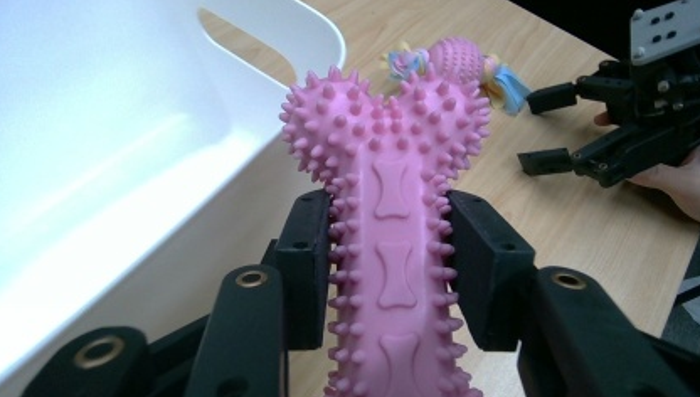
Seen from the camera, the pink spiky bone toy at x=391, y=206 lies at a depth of 3 in.
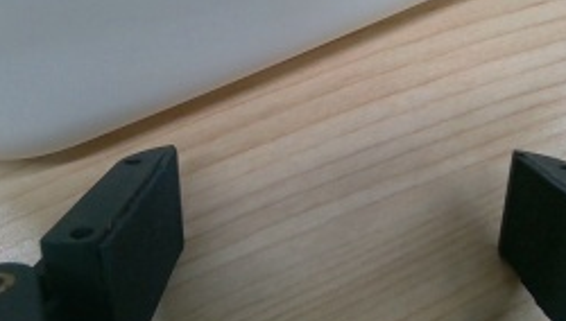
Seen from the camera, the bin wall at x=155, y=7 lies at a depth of 3 in.
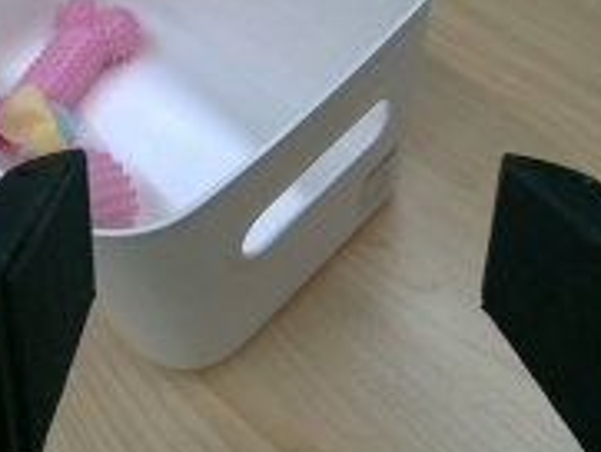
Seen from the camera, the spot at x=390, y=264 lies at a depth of 14 in.
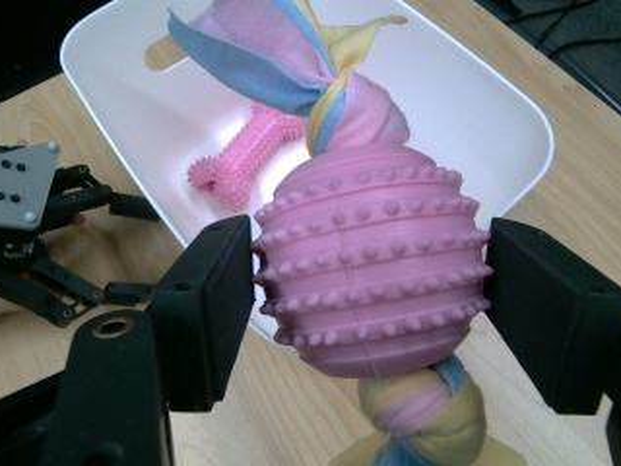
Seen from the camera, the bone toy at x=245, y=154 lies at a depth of 14 in.
